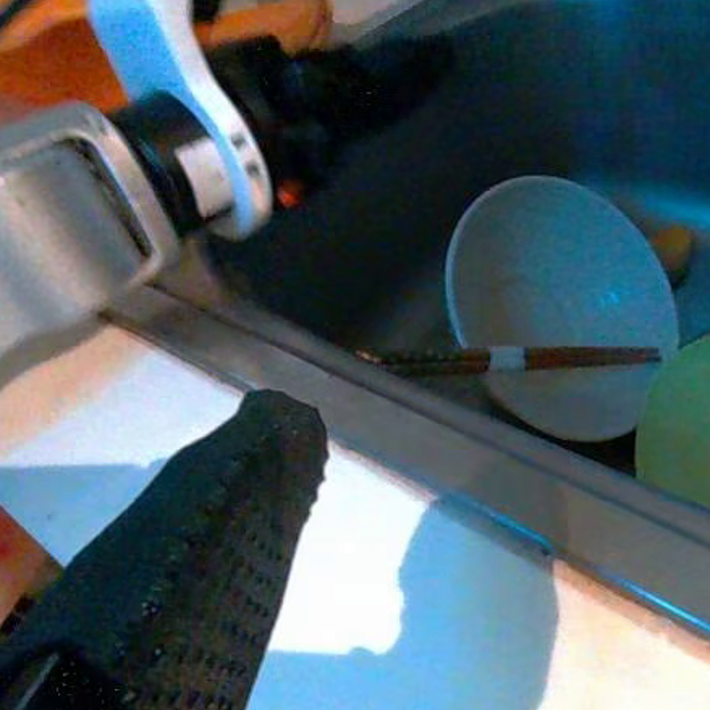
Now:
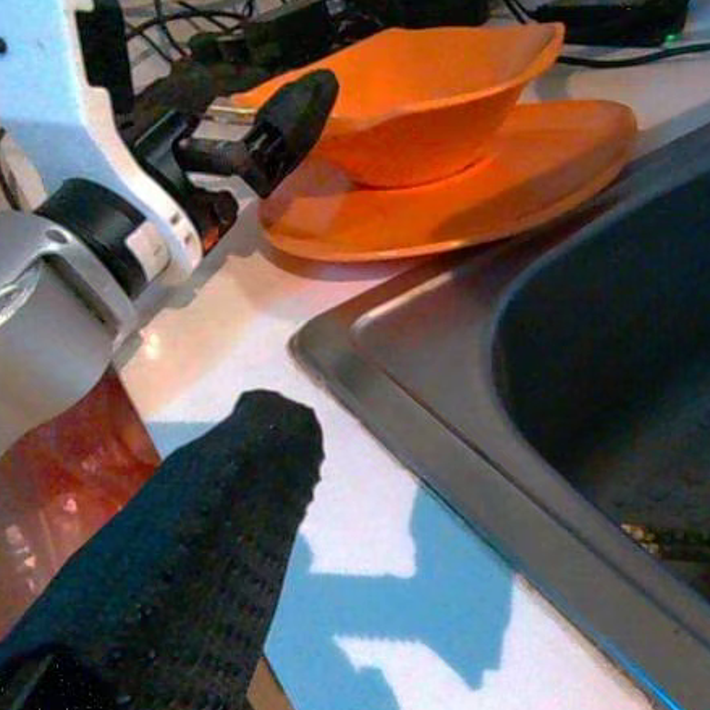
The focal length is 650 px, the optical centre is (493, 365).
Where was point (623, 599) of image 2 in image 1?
[298, 369]
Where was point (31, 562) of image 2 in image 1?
out of view
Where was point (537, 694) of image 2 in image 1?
hidden
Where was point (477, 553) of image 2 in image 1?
[184, 372]
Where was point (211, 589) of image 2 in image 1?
on the gripper
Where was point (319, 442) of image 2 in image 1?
on the gripper
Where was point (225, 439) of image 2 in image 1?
on the gripper
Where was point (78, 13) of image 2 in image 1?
out of view
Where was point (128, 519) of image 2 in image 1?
on the gripper
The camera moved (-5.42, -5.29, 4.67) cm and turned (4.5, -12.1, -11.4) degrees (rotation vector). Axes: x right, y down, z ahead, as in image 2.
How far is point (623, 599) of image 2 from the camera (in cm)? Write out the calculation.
Match in image 1: (298, 369)
Lens distortion: small
Without the rotation = (298, 369) rotated by (-4.5, 12.1, 11.4) degrees = (438, 395)
Shift in y = 395 - 599 = -204 px
Pixels from centre = 395 - 365 = 30 px
Depth = (focal length * move down - pixels from centre * move ahead) / shift = (650 * (-5.29) - 30 * 4.67) / (-204) = (-3438.5 - 140.1) / (-204) = -3578.6 / (-204) = 17.5 cm
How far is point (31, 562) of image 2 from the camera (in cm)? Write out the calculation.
Match in image 1: out of view, so can't triangulate
Depth ~ 46.0 cm
